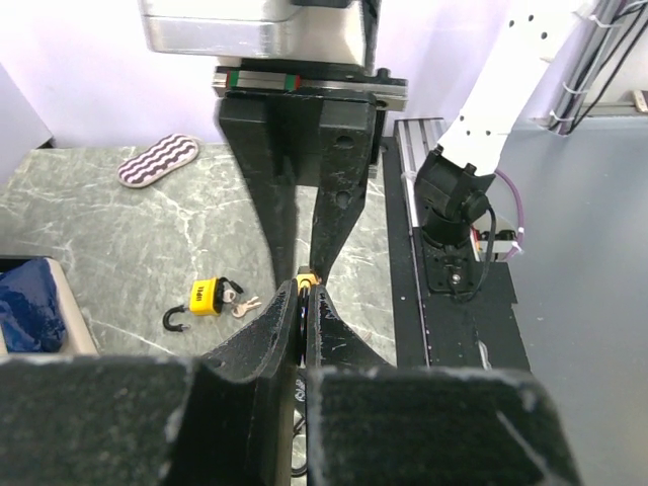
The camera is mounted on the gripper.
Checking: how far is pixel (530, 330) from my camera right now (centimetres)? 49.0 cm
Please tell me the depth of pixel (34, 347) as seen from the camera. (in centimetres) 46.2 cm
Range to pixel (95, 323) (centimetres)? 53.8 cm
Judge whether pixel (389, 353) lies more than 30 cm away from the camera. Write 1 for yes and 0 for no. 1
